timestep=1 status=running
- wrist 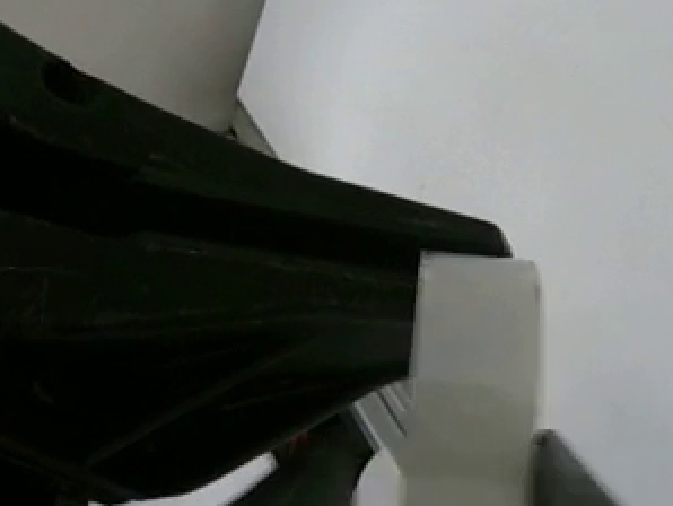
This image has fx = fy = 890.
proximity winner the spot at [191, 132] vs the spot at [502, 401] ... the spot at [502, 401]
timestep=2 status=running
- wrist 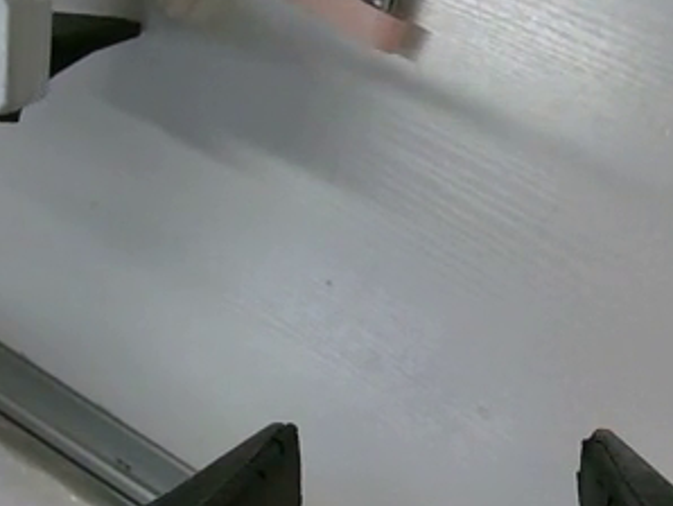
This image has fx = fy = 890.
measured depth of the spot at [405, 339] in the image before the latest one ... 15 cm
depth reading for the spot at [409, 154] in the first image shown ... 56 cm
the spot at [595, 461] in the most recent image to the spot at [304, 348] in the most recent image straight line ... 34 cm
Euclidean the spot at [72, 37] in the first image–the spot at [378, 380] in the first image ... 66 cm
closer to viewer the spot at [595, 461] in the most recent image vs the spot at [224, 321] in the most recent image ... the spot at [595, 461] in the most recent image
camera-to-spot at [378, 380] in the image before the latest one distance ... 17 cm
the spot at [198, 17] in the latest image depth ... 46 cm
